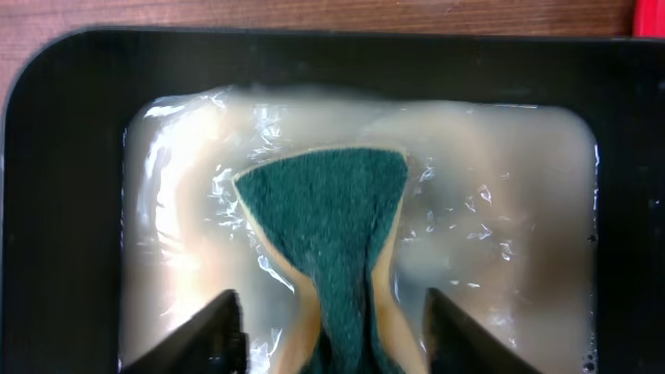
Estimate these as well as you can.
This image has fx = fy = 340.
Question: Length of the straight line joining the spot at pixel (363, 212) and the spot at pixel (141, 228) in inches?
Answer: My estimate is 3.3 in.

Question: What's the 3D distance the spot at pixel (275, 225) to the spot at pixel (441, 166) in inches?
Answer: Best guess: 2.5 in.

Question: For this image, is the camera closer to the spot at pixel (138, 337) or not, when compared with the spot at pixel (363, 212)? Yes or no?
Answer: no

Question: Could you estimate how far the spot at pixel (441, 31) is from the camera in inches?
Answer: It's roughly 5.0 in from the lens.

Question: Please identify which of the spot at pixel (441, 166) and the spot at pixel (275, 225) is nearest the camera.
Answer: I'd say the spot at pixel (275, 225).

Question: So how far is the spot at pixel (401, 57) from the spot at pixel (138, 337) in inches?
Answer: Straight line: 5.2 in.

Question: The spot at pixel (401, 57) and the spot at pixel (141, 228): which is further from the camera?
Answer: It would be the spot at pixel (141, 228).

